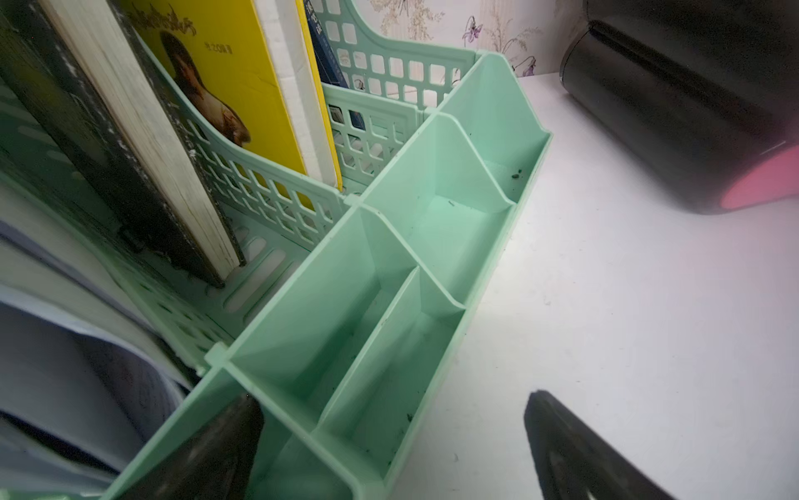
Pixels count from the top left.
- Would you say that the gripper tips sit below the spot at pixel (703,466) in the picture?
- No.
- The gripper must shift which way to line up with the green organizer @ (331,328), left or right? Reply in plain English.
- With the gripper as reference, the green organizer @ (331,328) sits to the left.
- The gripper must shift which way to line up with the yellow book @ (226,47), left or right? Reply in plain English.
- With the gripper as reference, the yellow book @ (226,47) sits to the left.
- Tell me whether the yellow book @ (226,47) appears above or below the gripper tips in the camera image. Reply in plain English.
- The yellow book @ (226,47) appears above the gripper tips in the camera image.
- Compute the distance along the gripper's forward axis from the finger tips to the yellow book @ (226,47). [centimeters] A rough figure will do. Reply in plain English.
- The remaining forward travel before the fingers are even with the yellow book @ (226,47) is 14 cm.
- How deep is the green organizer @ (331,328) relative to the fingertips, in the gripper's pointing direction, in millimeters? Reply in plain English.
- Along the tool axis, the green organizer @ (331,328) sits beyond the tool tip by 53 mm.
